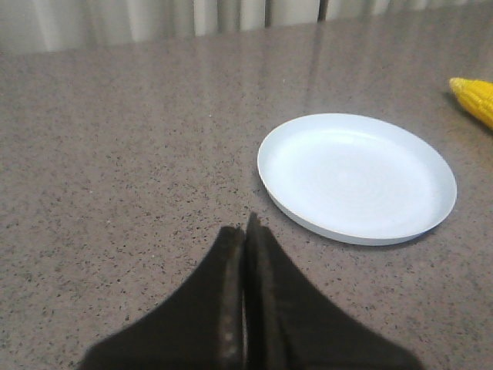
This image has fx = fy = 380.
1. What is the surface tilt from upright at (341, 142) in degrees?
81
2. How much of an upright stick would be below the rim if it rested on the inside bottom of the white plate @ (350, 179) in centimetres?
2
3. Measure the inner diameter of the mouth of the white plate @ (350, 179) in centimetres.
17
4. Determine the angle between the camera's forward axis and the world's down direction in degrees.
49
